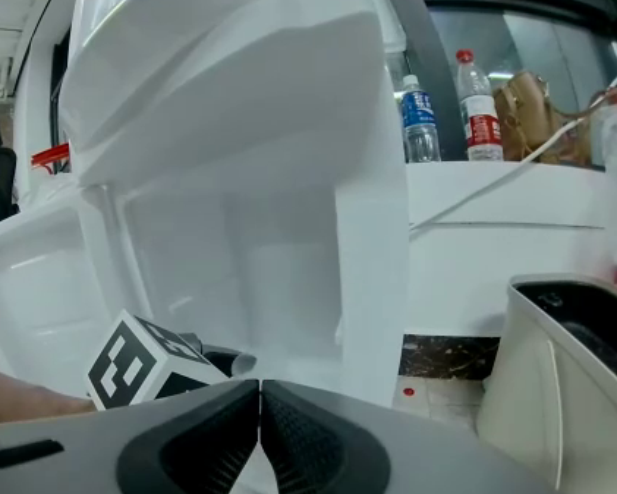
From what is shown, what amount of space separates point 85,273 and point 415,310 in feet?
1.643

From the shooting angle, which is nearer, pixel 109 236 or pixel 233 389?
pixel 233 389

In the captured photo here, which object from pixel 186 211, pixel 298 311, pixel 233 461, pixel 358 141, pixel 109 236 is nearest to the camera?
pixel 233 461

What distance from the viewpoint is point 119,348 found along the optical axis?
0.346ft

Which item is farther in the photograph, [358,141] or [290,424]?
[358,141]

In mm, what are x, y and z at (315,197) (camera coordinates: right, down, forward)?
(10, -66, 295)

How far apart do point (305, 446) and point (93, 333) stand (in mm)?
342

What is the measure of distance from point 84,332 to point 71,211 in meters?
0.177

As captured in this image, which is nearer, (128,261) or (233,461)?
(233,461)

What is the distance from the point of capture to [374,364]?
13.8cm

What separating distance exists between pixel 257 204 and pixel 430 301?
31.7cm

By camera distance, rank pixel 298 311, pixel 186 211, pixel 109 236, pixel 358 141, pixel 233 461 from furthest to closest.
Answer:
pixel 298 311 > pixel 186 211 > pixel 109 236 > pixel 358 141 > pixel 233 461

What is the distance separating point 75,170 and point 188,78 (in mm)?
188

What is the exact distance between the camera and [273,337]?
1.185 ft

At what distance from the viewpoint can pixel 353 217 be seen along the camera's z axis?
0.125 m

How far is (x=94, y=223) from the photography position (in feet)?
0.596

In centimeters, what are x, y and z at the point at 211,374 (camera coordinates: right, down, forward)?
(-6.4, 8.7, 12.6)

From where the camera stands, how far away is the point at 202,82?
8.9 cm

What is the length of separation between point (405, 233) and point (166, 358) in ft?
0.481

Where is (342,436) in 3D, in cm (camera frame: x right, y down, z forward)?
(1.3, 5.7, 5.4)

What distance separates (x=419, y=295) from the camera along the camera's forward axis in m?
0.352

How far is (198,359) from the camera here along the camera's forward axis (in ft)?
0.424

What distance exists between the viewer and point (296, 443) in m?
0.066
